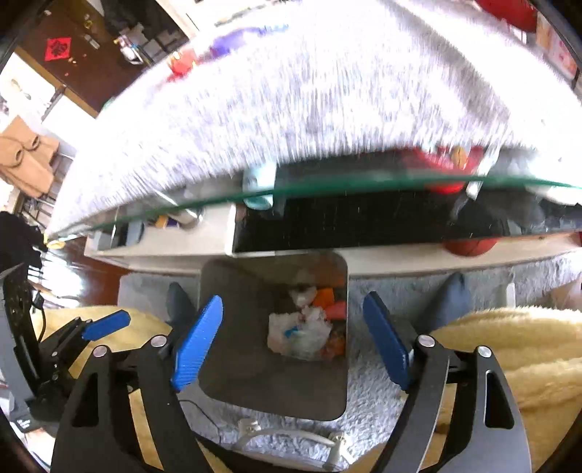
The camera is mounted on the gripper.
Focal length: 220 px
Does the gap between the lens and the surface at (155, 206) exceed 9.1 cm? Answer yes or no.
Yes
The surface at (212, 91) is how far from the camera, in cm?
14.9 cm
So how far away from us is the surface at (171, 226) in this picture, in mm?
338 mm
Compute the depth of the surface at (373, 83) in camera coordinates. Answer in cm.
9.7 cm
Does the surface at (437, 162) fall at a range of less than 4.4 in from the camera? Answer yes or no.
Yes
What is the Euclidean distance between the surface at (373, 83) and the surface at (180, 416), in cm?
16.8 cm
